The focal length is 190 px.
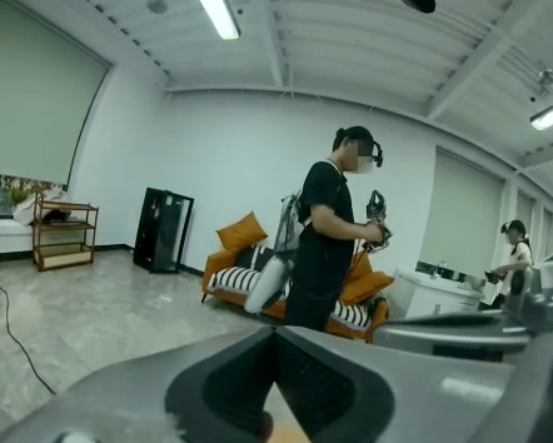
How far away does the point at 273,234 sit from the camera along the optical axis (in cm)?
223.3

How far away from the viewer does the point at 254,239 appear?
2116 millimetres

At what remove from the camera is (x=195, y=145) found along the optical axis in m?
2.423

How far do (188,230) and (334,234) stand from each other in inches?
84.78

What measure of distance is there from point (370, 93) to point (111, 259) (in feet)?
12.764

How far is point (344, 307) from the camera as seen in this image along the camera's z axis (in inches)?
60.28

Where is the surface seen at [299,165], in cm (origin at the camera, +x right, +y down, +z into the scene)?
(27.7, -66.4, 221.0)

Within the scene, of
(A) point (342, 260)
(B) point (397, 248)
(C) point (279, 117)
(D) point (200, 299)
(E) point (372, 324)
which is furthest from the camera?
(C) point (279, 117)

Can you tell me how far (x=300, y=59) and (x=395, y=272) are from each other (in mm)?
2696

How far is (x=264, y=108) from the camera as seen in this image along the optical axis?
90.71 inches

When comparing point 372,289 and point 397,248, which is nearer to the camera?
point 372,289

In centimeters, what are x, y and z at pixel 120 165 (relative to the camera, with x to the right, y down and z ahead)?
(-218.7, -82.3, 217.3)

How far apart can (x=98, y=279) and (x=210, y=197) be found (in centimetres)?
161.2

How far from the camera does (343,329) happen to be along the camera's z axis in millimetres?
1427

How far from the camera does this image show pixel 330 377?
0.065 metres

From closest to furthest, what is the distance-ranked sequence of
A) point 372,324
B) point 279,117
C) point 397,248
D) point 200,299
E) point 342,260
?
point 342,260
point 372,324
point 200,299
point 397,248
point 279,117

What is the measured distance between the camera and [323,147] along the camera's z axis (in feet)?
7.136

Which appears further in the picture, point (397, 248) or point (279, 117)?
point (279, 117)

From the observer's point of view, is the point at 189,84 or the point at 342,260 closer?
the point at 342,260

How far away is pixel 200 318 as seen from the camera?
1449mm

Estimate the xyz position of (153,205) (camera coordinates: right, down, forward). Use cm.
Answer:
(-156.2, -21.6, 214.5)

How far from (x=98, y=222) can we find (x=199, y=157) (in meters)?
1.694

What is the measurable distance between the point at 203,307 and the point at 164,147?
2.347 meters
